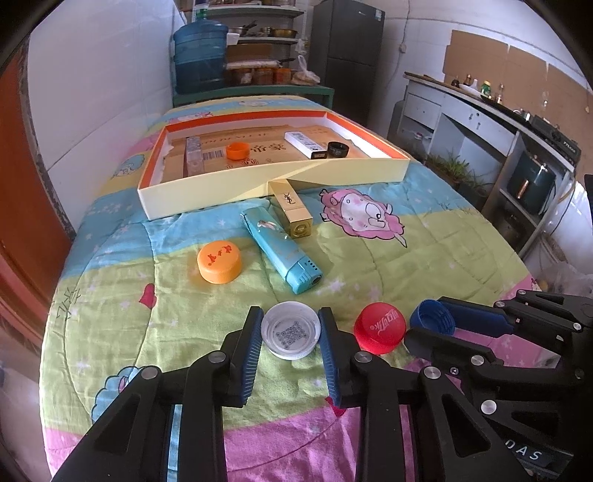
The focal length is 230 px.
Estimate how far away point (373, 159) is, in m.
0.223
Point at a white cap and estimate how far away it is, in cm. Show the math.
Pixel: (290, 336)
Endpoints: (280, 358), (301, 302)
Apparent span = sqrt((301 - 280)^2 + (358 - 302)^2) = 60 px
Real span: about 3.2 cm
Depth = focal length * real span / apparent span = 230 * 3.2 / 60 = 12.3 cm
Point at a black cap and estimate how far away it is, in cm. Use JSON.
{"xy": [338, 149], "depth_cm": 28.2}
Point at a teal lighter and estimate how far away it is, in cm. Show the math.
Pixel: (281, 250)
Endpoints: (267, 257), (292, 239)
Apparent span = sqrt((292 - 267)^2 + (257 - 239)^2) = 31 px
Real span: about 2.2 cm
Depth = focal length * real span / apparent span = 230 * 2.2 / 31 = 16.3 cm
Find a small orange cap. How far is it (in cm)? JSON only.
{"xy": [238, 151], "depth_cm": 24.9}
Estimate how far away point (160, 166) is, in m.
0.240
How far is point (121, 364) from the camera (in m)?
0.094
